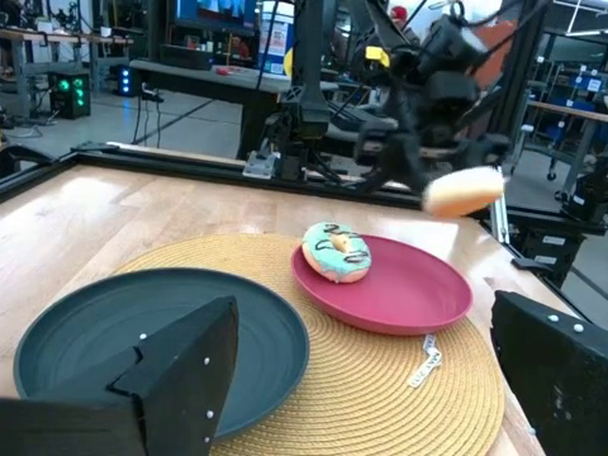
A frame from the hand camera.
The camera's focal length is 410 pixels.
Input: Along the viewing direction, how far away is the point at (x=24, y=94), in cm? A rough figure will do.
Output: 367
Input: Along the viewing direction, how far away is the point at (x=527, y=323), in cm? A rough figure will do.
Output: 9
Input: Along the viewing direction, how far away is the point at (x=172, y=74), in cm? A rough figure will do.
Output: 115
